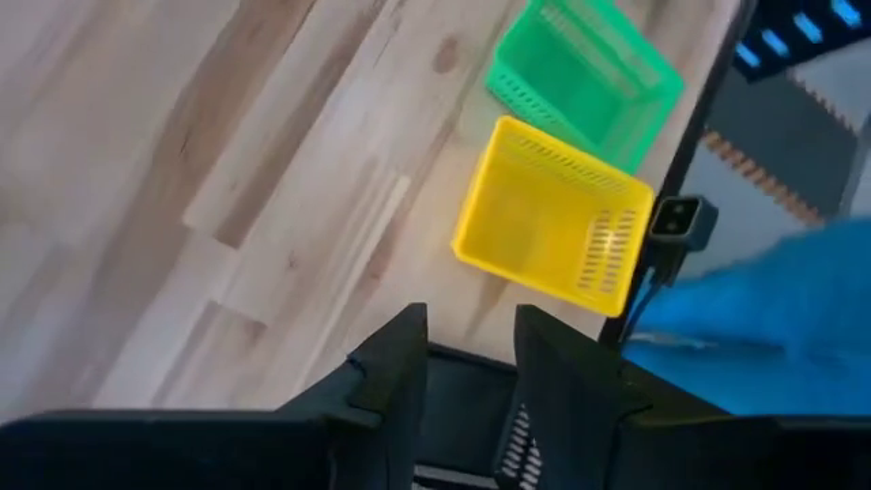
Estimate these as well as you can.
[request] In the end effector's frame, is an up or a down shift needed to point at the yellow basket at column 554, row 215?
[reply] down
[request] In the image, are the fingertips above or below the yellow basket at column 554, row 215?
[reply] below
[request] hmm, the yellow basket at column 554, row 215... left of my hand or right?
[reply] right
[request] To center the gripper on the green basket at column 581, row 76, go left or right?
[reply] right
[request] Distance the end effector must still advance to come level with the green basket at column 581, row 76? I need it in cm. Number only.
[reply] 35.1
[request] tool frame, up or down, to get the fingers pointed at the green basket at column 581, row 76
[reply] up
